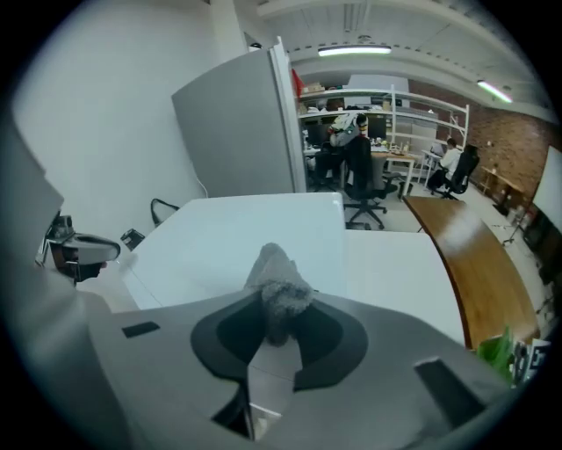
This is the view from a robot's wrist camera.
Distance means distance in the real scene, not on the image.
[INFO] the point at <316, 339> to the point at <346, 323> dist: 3 centimeters
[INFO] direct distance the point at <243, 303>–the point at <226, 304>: 1 centimeter
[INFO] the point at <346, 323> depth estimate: 5 centimeters
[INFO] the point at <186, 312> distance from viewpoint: 5 centimeters
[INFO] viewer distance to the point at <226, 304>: 6 centimeters
